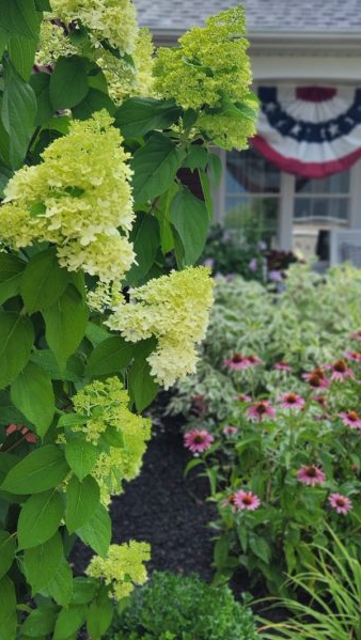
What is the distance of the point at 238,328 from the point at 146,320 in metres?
3.42

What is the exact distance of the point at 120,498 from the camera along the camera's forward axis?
12.2 ft

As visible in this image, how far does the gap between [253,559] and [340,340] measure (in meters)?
1.92

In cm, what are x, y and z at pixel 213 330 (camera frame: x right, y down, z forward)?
(20, 7, 463)

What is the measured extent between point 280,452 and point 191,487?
2.84 ft

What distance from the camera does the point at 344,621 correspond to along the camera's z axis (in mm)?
2387

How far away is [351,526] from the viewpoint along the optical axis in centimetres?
304

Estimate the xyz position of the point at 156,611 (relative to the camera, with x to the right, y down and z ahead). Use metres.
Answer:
(-0.07, 0.88, 2.21)

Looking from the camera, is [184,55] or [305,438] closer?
[184,55]

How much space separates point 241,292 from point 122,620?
3452mm

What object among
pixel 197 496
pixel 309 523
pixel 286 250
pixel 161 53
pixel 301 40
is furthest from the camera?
pixel 286 250

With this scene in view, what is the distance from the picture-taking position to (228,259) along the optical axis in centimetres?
740

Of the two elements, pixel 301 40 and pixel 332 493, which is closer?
pixel 332 493

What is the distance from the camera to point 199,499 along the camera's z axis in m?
3.61

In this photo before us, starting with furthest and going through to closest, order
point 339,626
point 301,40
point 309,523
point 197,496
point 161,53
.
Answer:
point 301,40 > point 197,496 > point 309,523 > point 339,626 > point 161,53

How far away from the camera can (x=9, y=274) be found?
109 centimetres

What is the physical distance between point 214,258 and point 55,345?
20.9 feet

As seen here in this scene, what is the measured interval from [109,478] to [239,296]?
159 inches

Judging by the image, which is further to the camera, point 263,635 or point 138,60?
point 263,635

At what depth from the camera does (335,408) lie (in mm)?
3399

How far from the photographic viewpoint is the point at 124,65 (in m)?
1.37

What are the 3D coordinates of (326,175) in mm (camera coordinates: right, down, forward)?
(1645, -1621, 8594)

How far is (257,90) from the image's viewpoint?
8.38m
